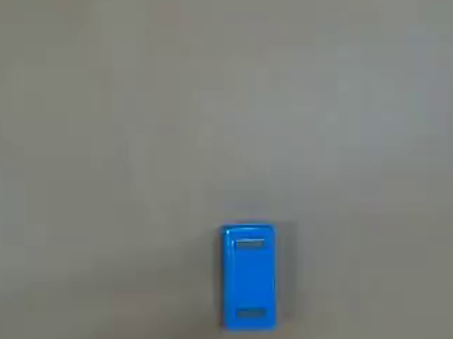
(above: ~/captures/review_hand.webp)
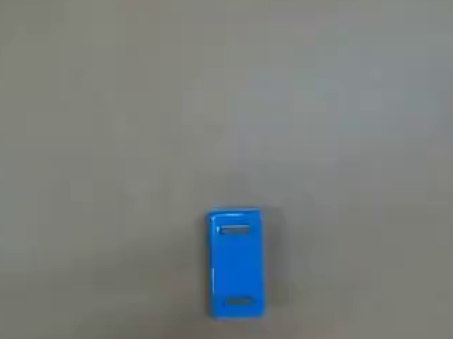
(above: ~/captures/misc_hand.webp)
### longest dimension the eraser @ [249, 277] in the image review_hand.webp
110 mm

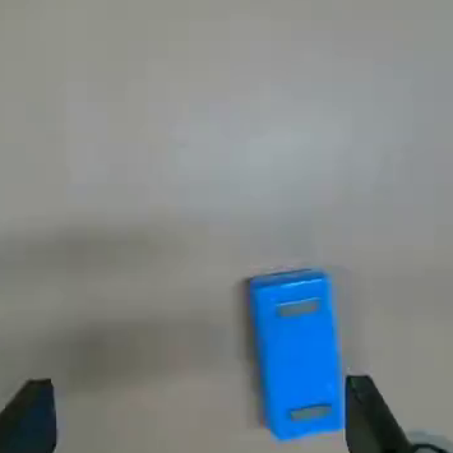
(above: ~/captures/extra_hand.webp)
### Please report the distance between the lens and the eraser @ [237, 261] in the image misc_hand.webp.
538 mm

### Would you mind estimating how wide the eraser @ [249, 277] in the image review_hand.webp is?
55 mm

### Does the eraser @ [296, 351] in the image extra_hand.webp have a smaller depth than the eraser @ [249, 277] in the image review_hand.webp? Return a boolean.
True

